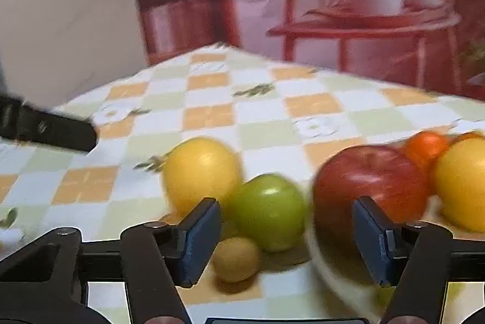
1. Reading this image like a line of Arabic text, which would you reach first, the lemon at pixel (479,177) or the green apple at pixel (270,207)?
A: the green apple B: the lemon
B
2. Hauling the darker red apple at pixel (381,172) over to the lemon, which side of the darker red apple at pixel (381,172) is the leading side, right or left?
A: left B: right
B
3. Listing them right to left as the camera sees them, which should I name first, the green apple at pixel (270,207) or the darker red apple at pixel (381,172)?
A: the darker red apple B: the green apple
A
